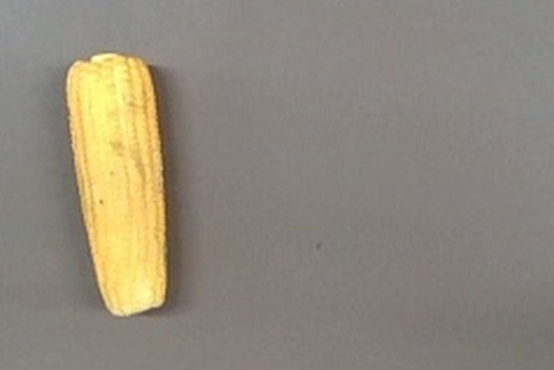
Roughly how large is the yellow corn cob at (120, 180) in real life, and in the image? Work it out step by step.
Physical size ≈ 15.4 cm
Endpoints: (106, 54), (135, 313)
Size in the image = sqrt((135 - 106)^2 + (313 - 54)^2) = 261 px
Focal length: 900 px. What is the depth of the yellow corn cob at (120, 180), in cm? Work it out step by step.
Distance from the camera = focal length * physical size / size in the image = 900 * 15.4 / 261 = 53.1 cm
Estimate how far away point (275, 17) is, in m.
0.560
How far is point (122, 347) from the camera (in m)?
0.585
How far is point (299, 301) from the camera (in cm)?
58.1
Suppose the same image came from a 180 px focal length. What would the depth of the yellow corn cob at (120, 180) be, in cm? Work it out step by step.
Distance from the camera = focal length * physical size / size in the image = 180 * 15.4 / 261 = 10.6 cm
